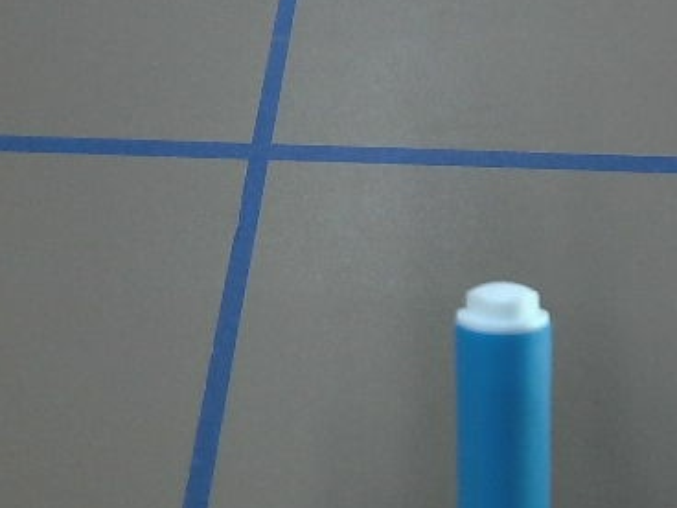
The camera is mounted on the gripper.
Q1. In this picture, how far from the camera is the point at (659, 343)?
A1. About 0.366 metres.

Q2. How far are the point at (427, 148) and the point at (550, 131) from each other?
A2. About 0.065 metres.

Q3. Is it the point at (517, 348) or the point at (367, 192) that's farther from the camera?
A3. The point at (367, 192).

Q4. Camera-to-point at (427, 148) range?
A4. About 0.428 metres.

Q5. Tell me how far into the scene the point at (344, 131) sits, measured from the camera.
A5. About 0.437 metres.

Q6. Please report the distance between the lens and the point at (550, 131).
A6. About 0.427 metres.

Q7. So how far away from us is the point at (547, 11) in this picture?
A7. About 0.469 metres.

